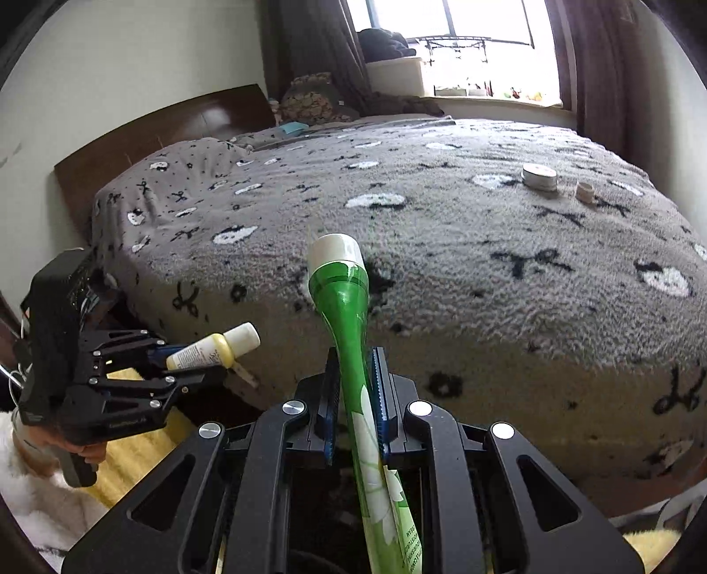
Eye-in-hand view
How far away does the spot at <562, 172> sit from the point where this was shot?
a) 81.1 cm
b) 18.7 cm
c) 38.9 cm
c
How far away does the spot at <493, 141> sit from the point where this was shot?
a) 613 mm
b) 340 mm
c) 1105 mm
a
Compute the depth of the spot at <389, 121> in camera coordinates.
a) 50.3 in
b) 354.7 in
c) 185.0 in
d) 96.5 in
a
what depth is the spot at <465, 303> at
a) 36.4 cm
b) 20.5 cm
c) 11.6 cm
b
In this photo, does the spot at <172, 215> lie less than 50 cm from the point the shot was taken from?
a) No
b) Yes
a
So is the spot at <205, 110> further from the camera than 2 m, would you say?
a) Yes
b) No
b
